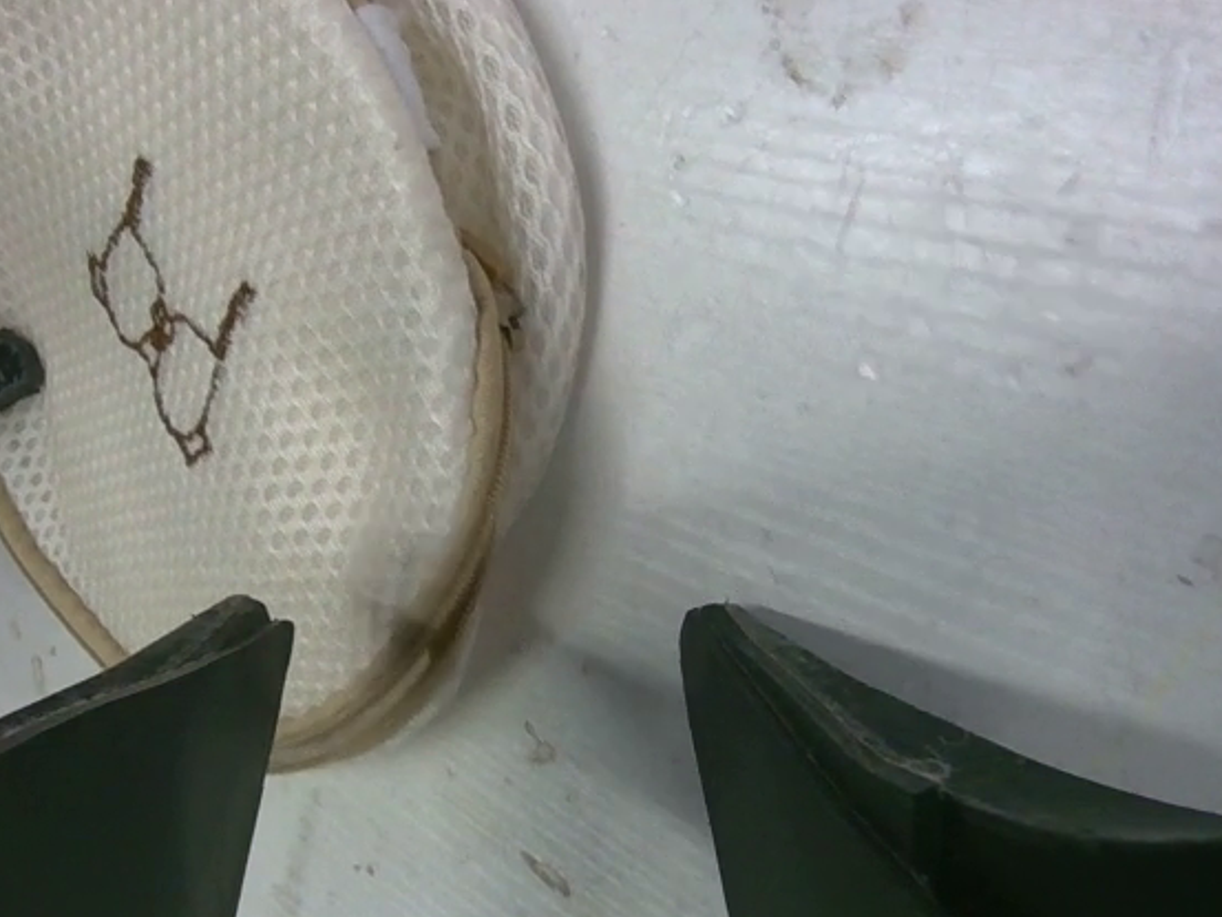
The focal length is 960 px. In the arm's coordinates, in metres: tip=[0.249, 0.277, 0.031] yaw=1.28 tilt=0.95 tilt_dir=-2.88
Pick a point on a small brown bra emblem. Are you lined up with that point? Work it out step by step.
Small brown bra emblem: at (180, 350)
Where the gripper would land if lowered vertically: (561, 595)
Gap right in the picture ≈ -0.076 m
Gap up in the picture ≈ 0.043 m
Picture right, in the arm's axes = (cos(yaw), sin(yaw)) = (cos(1.28), sin(1.28)) = (0.287, 0.958)
Picture up, in the arm's axes = (-sin(yaw), cos(yaw)) = (-0.958, 0.287)
Move = gap right × picture right + gap up × picture up = -0.076 × (0.287, 0.958) + 0.043 × (-0.958, 0.287) = (-0.063, -0.060) m
Goal = tip + move = (0.249, 0.277) + (-0.063, -0.060) = (0.186, 0.217) m
Length of the move = √((-0.063)² + (-0.060)²) = 0.087 m
Lined up (within 0.02 m)? 0.087 ≥ 0.02, so no
